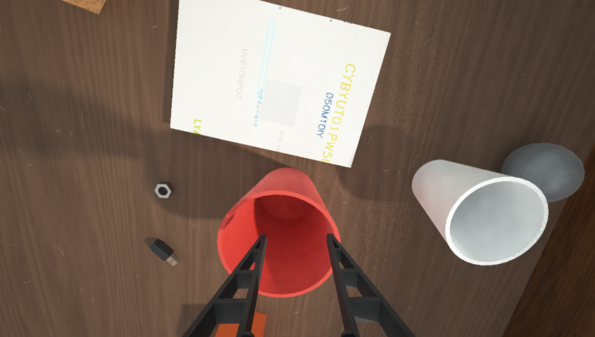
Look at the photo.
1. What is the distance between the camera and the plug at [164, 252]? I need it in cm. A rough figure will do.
29 centimeters.
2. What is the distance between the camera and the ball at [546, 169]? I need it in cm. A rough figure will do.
22 centimeters.
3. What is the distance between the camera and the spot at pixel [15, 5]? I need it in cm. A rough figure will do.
23 centimeters.
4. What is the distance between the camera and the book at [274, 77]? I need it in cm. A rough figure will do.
23 centimeters.
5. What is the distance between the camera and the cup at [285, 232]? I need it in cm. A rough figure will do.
27 centimeters.
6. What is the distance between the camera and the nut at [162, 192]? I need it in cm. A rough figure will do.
28 centimeters.
